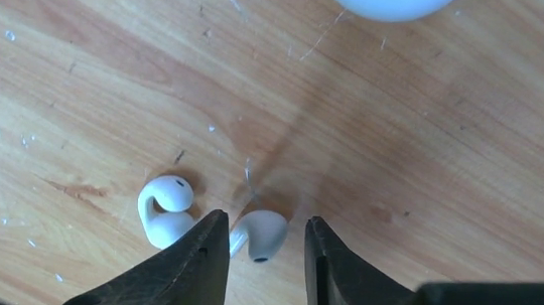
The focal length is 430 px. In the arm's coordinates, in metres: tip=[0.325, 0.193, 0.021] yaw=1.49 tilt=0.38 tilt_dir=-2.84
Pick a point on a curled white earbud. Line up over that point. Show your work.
Curled white earbud: pixel (261, 225)
Where the gripper would land: (266, 217)
Gap right in the picture ~ -0.002 m
Gap up in the picture ~ -0.003 m
Picture right, in the arm's axes = (cos(yaw), sin(yaw)) = (cos(1.49), sin(1.49)) = (0.081, 0.997)
Picture up, in the arm's axes = (-sin(yaw), cos(yaw)) = (-0.997, 0.081)
Move = gap right * picture right + gap up * picture up = -0.002 * (0.081, 0.997) + (-0.003) * (-0.997, 0.081) = (0.003, -0.002) m
Target = tip + move = (0.325, 0.193) + (0.003, -0.002) = (0.328, 0.191) m
Length of the move = sqrt(0.003**2 + (-0.002)**2) = 0.004 m
Lined up before moving (within 0.02 m)? 0.004 < 0.02, so yes
